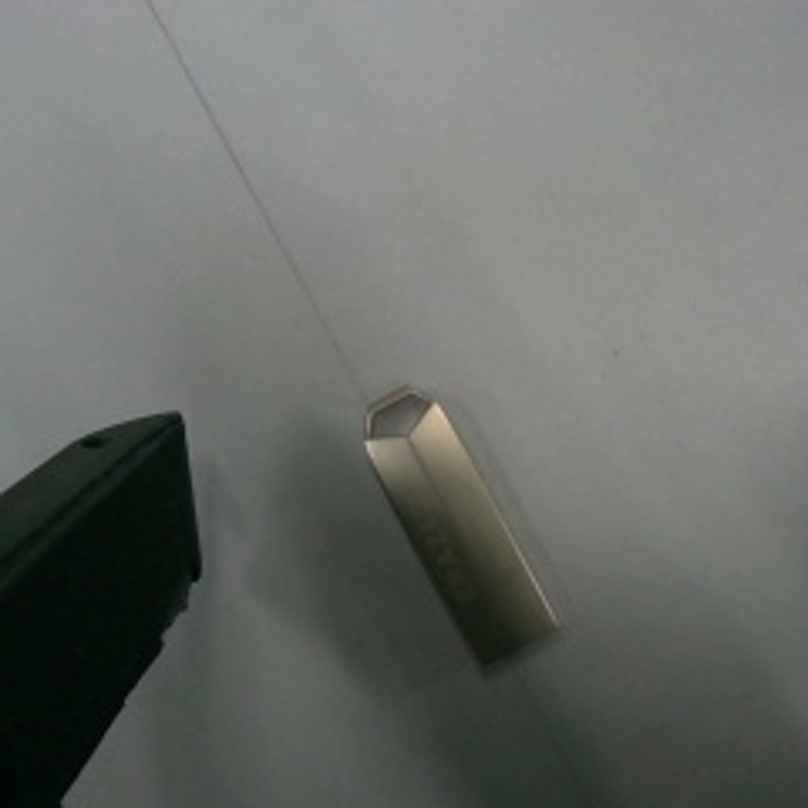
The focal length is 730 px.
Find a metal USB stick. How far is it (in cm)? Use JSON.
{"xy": [462, 523], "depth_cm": 10.3}
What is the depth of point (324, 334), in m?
0.108
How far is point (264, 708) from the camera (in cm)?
10.3
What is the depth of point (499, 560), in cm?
10.2
